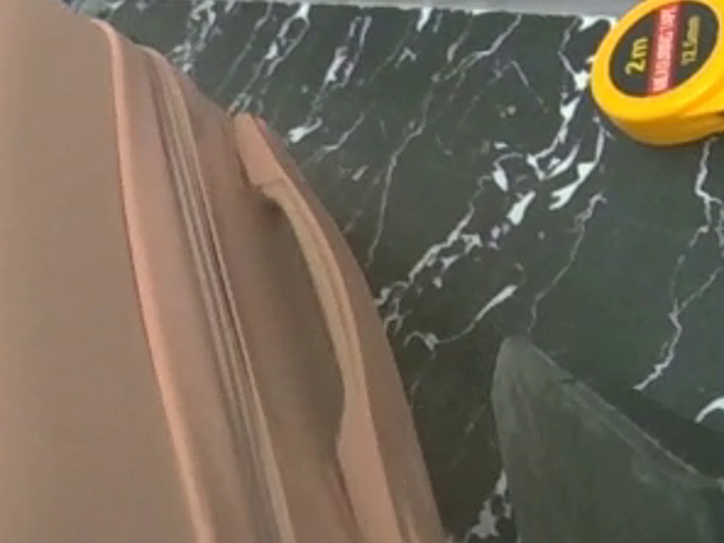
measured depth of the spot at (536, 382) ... 13.2 cm
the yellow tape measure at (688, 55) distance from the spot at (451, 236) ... 11.4 cm
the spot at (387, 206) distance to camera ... 46.5 cm
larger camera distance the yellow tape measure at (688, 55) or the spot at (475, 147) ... the spot at (475, 147)
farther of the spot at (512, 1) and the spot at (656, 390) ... the spot at (512, 1)
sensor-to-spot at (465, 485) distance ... 36.9 cm
